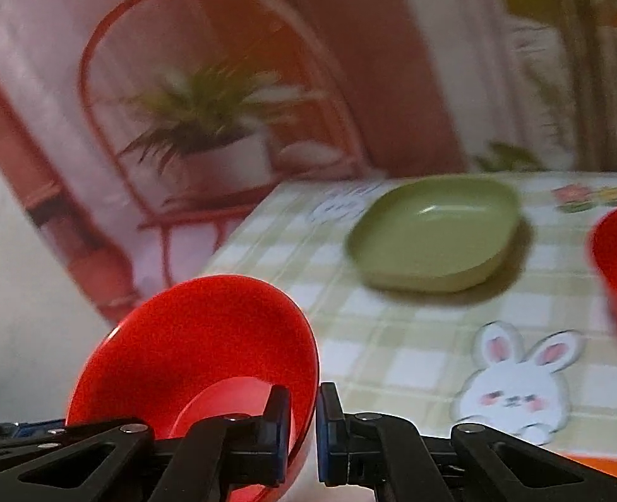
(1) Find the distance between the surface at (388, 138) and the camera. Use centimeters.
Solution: About 61.0 centimeters.
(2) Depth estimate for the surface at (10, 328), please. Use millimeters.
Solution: About 999 millimeters.
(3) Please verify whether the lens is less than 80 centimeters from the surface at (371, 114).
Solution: Yep.
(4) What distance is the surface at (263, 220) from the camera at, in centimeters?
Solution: About 64.1 centimeters.
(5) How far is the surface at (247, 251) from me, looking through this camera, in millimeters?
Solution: About 589 millimeters.
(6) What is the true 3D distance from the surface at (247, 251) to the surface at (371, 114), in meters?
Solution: About 0.236 meters.
